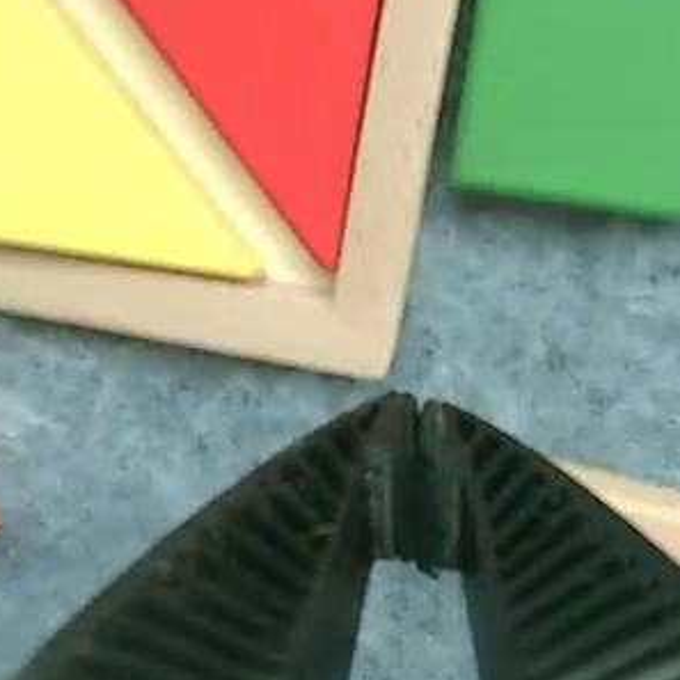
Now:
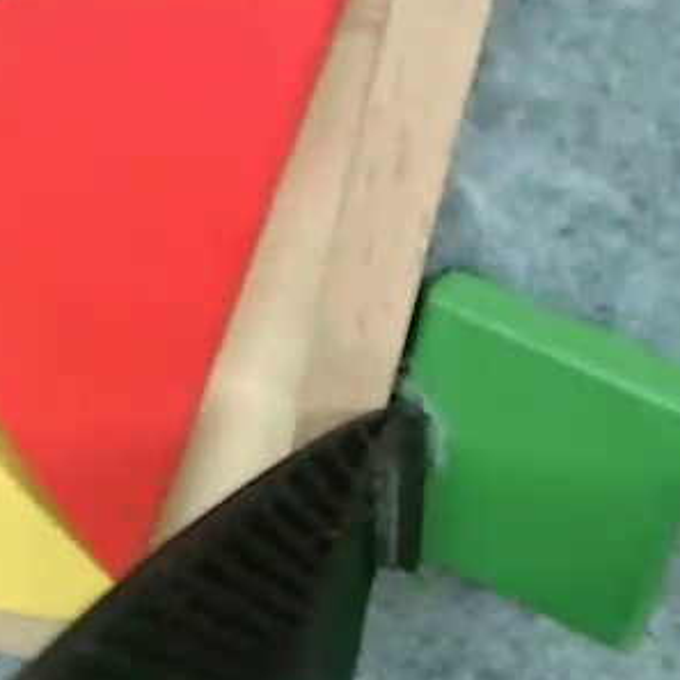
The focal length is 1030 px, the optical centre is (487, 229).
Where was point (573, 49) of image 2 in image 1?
out of view
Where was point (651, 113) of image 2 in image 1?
out of view
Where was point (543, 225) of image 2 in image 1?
out of view
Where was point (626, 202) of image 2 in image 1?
out of view
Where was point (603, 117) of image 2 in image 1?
out of view
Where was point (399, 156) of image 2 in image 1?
out of view
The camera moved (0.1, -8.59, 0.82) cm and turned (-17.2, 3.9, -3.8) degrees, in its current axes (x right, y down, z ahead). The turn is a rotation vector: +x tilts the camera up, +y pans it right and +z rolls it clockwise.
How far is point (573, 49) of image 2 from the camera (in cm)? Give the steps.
Match in image 1: out of view, so can't triangulate
Depth ~ 10.6 cm
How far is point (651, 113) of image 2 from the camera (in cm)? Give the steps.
Match in image 1: out of view, so can't triangulate
Depth ~ 10.8 cm
